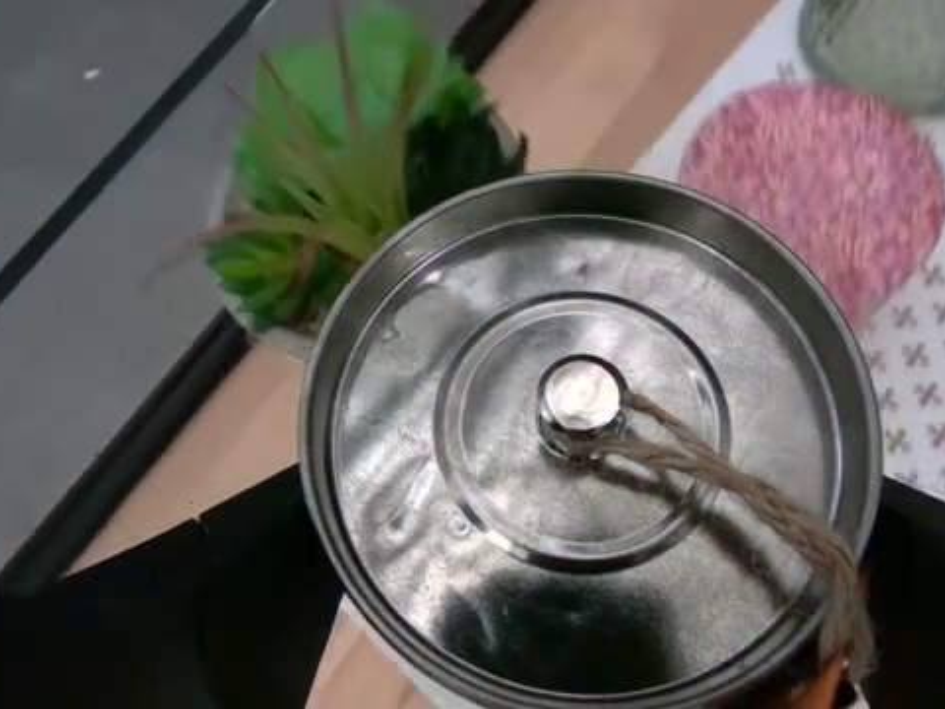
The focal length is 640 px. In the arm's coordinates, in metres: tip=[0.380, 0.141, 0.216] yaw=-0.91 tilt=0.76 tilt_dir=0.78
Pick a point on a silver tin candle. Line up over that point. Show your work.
Silver tin candle: at (593, 428)
Spot straight below the gripper: (572, 472)
Gap right in the picture ≈ 0.003 m
Gap up in the picture ≈ -0.001 m
Picture right, in the arm's axes = (cos(yaw), sin(yaw)) = (cos(-0.91), sin(-0.91)) = (0.614, -0.790)
Picture up, in the arm's axes = (-sin(yaw), cos(yaw)) = (0.790, 0.614)
Move = gap right * picture right + gap up * picture up = 0.003 * (0.614, -0.790) + (-0.001) * (0.790, 0.614) = (0.001, -0.003) m
New position = tip + move = (0.380, 0.141) + (0.001, -0.003) = (0.381, 0.138) m
Distance to move = sqrt(0.001^2 + (-0.003)^2) = 0.003 m
Lined up to begin with (within 0.02 m)? 0.003 < 0.02, so yes
